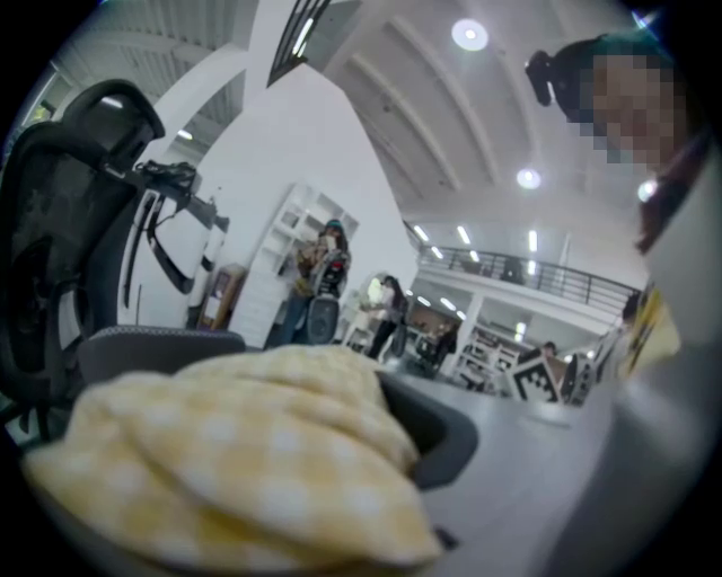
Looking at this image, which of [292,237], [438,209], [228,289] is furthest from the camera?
[438,209]

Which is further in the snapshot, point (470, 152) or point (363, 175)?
point (470, 152)

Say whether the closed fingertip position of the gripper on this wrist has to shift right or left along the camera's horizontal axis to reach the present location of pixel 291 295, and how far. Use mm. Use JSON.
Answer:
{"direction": "left", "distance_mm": 688}

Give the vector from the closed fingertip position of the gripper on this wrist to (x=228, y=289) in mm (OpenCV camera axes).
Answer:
(-1150, -55, 1114)

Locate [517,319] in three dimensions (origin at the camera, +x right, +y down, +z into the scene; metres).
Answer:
(4.905, 0.966, 4.269)

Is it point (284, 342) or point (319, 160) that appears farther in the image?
point (319, 160)

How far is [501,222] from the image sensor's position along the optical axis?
4.570 m

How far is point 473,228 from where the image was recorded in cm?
538.0

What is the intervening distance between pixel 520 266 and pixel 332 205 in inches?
204.18

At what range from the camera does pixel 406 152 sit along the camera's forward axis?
4946 millimetres

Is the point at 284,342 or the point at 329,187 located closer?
the point at 284,342

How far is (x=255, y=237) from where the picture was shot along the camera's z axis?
1691 mm

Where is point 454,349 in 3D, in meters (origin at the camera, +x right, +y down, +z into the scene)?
(1.918, 1.283, 3.221)

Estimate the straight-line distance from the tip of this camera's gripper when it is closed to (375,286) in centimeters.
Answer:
284.9

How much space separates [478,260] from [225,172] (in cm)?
618.8

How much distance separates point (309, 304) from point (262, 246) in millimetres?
880

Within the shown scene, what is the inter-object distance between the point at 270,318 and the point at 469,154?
258.71 inches

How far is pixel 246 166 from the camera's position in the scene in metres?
1.418

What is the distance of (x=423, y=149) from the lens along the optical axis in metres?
4.518

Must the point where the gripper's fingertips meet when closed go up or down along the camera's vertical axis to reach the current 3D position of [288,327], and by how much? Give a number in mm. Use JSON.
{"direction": "down", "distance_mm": 310}

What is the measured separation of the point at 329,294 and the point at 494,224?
6.241 meters

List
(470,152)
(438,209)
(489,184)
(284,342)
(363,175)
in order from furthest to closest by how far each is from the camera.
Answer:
1. (438,209)
2. (489,184)
3. (470,152)
4. (363,175)
5. (284,342)

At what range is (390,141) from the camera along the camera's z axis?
4.744 meters

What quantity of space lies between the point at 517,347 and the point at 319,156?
22.166 ft

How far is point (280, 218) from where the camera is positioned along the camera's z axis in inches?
65.98

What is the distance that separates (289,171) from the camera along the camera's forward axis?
1704mm

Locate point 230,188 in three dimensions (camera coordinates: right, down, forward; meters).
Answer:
(-1.427, -1.088, 1.398)
